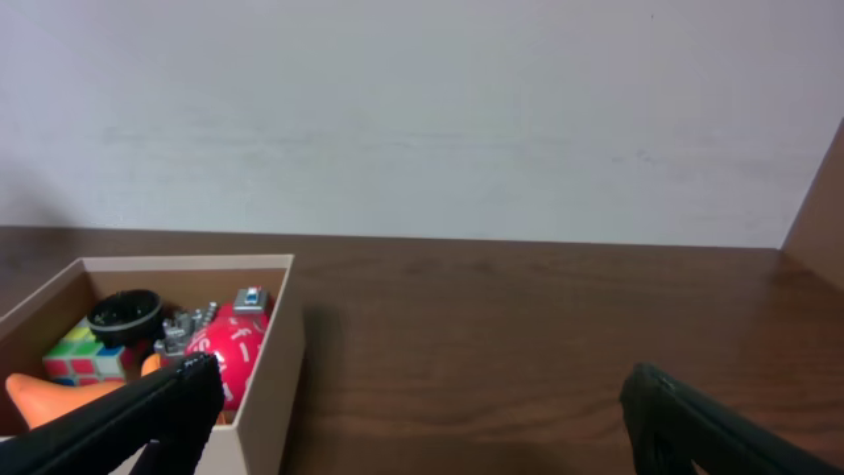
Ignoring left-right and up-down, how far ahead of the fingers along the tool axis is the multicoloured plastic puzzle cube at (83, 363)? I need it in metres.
Around 0.182 metres to go.
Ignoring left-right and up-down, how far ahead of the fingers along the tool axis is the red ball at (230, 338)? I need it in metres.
Around 0.164 metres to go.
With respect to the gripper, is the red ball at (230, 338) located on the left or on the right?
Left.
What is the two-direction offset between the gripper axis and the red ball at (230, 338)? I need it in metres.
To line the gripper up with the red ball at (230, 338) in its own frame, it should move 0.130 metres to the left and 0.114 metres down.
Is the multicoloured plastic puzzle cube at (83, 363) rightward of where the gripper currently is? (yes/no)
No.
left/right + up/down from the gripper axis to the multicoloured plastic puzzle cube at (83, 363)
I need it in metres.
The gripper should go 0.258 metres to the left and 0.153 metres down.
